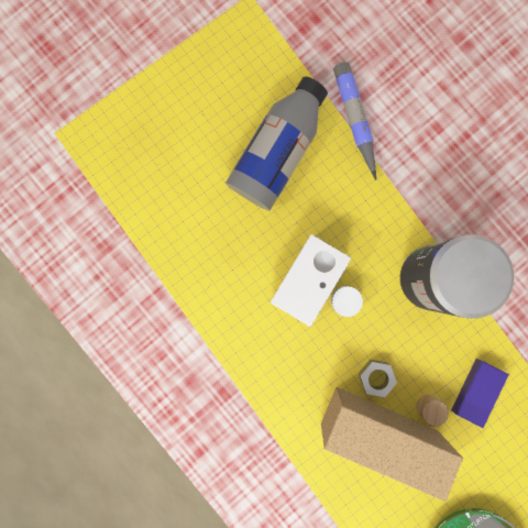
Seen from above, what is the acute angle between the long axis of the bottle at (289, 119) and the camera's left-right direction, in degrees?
59
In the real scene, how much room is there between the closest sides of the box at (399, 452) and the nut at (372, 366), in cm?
0.8
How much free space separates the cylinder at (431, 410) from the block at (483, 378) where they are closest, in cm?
1.0
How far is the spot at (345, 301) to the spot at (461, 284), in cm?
12.5
